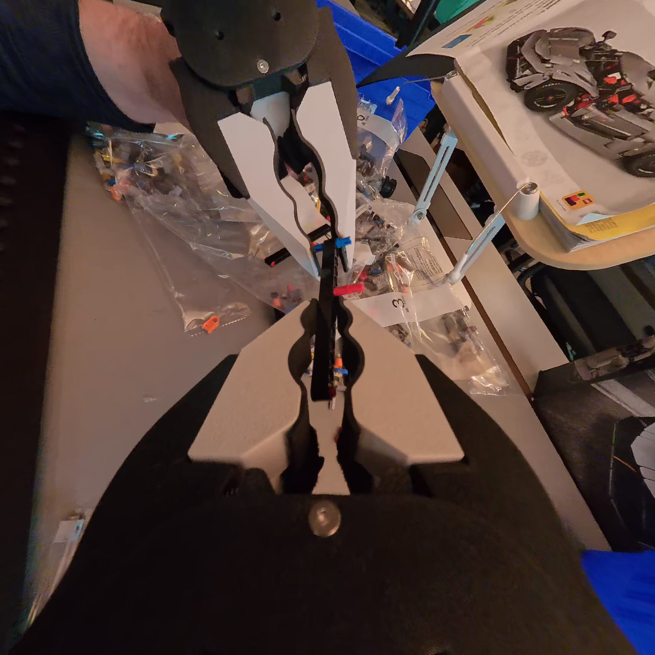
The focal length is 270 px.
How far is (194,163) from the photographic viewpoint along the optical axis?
0.314 m

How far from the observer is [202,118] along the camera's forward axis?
0.146m

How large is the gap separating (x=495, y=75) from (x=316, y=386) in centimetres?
37.7

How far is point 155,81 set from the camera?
19.8 centimetres

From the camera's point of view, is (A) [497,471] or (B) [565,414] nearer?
(A) [497,471]

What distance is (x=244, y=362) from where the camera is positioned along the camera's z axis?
0.090 m

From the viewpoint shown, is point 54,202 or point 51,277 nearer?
point 51,277

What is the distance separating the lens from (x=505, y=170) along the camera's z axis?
0.812 feet

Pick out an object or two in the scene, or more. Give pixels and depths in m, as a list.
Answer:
- tabletop (117, 355): 0.207 m

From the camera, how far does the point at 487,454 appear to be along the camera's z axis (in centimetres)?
6.4

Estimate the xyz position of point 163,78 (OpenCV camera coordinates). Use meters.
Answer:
(-0.116, -0.176, 0.195)

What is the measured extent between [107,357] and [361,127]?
1.563ft

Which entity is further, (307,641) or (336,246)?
(336,246)

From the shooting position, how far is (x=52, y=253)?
21.2cm

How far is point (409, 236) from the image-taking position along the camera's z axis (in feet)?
1.328

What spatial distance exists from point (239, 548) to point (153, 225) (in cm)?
30.5

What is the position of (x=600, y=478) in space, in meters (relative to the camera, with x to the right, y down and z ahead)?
(0.328, 0.181, 0.330)

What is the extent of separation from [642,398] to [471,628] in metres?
0.411
